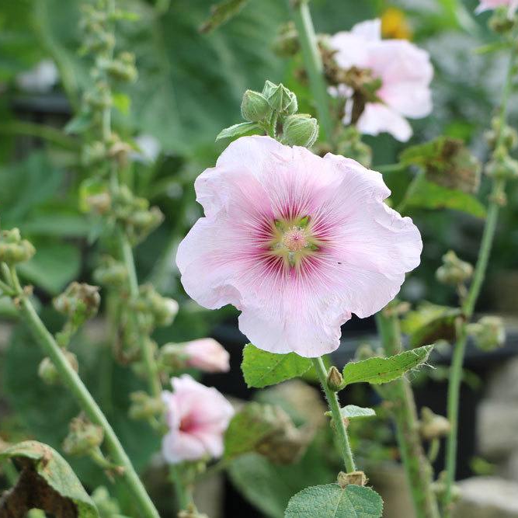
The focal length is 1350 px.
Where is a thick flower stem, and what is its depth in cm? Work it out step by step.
Position in the image: (335, 417)
Opposite edges: (318, 357), (352, 471)
Size in the image = √((352 - 318)² + (471 - 357)²) = 119 px
Actual size ≈ 4.7 cm
Distance from the camera = focal length · actual size / size in the image = 1350 · 4.7 / 119 = 53.3 cm
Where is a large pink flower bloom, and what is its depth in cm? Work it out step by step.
Position in the image: (295, 244)
Opposite edges: (199, 220), (414, 267)
Size in the image = √((414 - 199)² + (267 - 220)²) = 220 px
Actual size ≈ 8.7 cm
Distance from the camera = focal length · actual size / size in the image = 1350 · 8.7 / 220 = 53.4 cm
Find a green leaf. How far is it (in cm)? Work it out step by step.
Position in the image: (385, 366)
Opposite edges: (342, 378), (431, 352)
Size in the image = √((431 - 342)² + (378 - 352)²) = 93 px
Actual size ≈ 3.6 cm
Distance from the camera = focal length · actual size / size in the image = 1350 · 3.6 / 93 = 52.3 cm
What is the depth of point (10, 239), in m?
0.618
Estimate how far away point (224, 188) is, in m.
0.528
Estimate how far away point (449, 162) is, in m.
0.717
